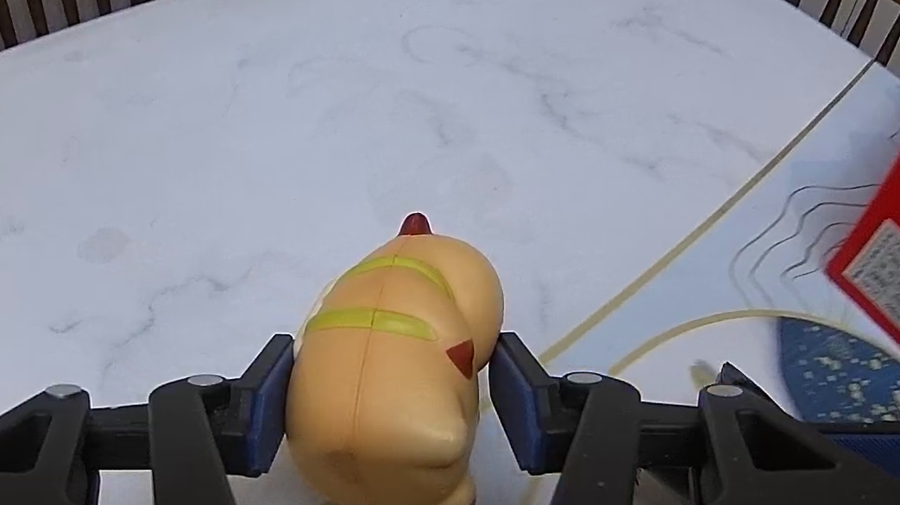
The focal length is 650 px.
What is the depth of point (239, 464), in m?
0.101
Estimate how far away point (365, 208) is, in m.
0.267
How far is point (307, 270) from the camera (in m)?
0.241
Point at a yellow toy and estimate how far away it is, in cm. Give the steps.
Position in the image: (398, 342)
Edges: (298, 348), (475, 374)
Apparent size = √((475 - 298)² + (374 - 348)²) = 179 px
True size ≈ 3.7 cm
Distance from the camera = focal length · true size / apparent size = 650 · 3.7 / 179 = 13.4 cm
